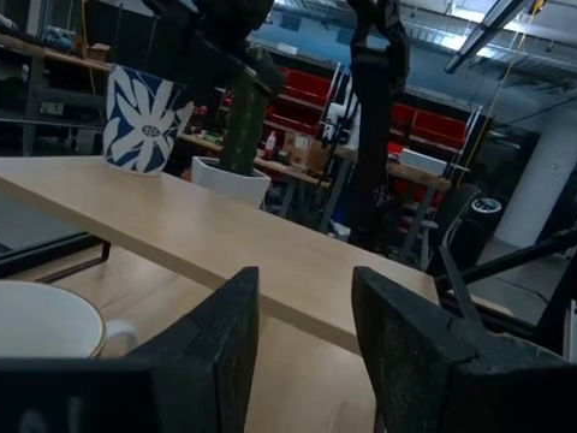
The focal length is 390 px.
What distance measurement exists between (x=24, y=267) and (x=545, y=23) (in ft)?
15.15

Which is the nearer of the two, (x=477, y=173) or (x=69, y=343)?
(x=69, y=343)

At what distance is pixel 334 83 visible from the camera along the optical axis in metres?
3.93

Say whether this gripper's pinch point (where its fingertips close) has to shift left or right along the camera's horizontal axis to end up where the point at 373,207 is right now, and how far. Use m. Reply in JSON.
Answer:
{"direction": "right", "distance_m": 0.148}

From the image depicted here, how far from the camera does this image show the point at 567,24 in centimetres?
362.3

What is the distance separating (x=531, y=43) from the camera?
417.0cm

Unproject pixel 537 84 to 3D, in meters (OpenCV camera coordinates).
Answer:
(2.676, -1.413, 4.248)

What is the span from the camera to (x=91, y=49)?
4006mm

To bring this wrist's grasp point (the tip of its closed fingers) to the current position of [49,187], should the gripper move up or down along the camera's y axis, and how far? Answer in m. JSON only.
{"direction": "up", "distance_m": 0.044}

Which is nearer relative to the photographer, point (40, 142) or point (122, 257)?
point (122, 257)

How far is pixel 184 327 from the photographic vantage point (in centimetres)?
6.9

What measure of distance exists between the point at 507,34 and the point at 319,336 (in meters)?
5.03

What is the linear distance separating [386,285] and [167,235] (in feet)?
0.75

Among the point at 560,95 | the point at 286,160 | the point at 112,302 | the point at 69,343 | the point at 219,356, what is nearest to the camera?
the point at 219,356

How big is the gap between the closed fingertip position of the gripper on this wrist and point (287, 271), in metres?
0.19

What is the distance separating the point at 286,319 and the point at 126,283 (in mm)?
300

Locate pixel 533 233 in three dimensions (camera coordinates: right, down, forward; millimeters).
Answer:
(2696, 194, 4354)

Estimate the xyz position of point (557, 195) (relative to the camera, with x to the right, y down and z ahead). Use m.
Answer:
(2.887, -0.225, 4.251)

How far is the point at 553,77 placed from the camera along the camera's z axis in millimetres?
4186

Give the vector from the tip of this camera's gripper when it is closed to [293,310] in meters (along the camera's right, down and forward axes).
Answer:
(-0.003, 0.039, 0.136)

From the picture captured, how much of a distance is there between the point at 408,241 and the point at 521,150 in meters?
2.20

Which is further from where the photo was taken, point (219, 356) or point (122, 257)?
point (122, 257)

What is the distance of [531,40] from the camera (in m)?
4.16

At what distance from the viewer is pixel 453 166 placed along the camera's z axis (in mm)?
3227

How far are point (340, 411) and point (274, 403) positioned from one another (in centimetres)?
7.0

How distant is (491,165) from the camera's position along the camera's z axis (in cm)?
438.4

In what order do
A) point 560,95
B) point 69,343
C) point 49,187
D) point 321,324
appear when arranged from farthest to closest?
point 560,95 > point 49,187 > point 321,324 > point 69,343
